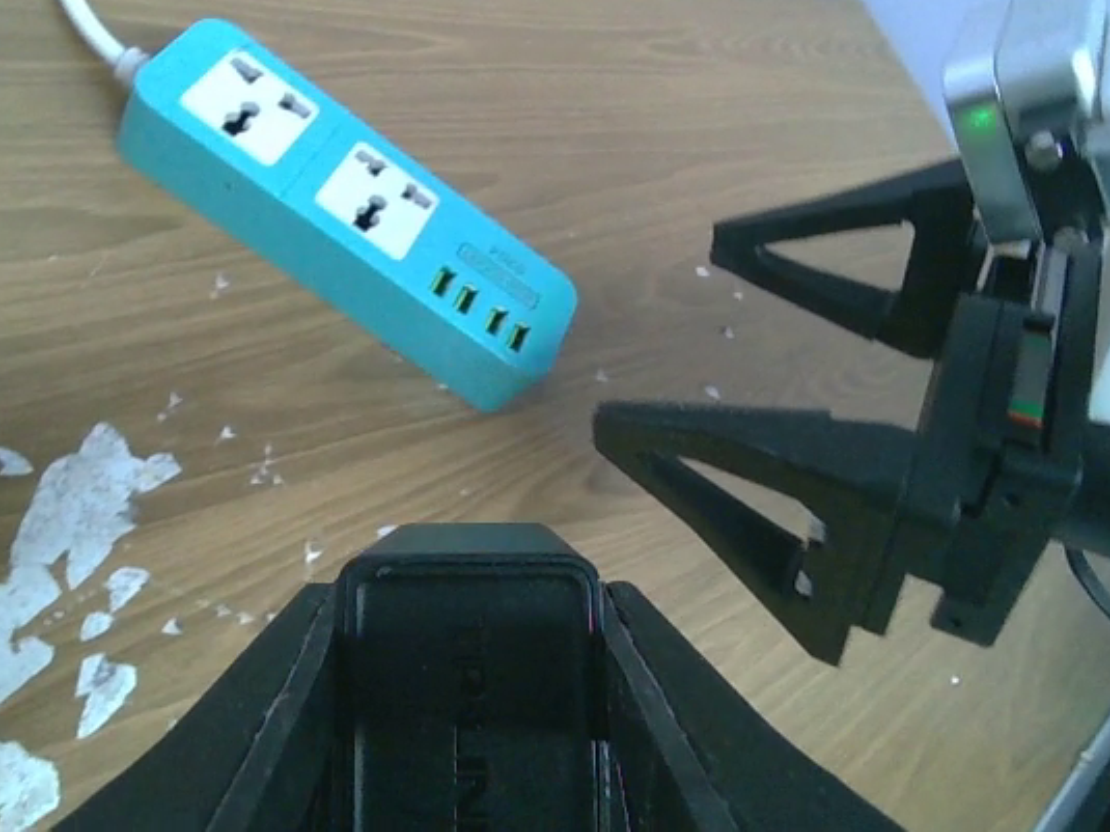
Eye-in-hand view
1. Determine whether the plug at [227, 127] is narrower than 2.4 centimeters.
Nope
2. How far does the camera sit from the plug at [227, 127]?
25 centimeters or so.
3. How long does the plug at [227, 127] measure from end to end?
16 centimeters or so.
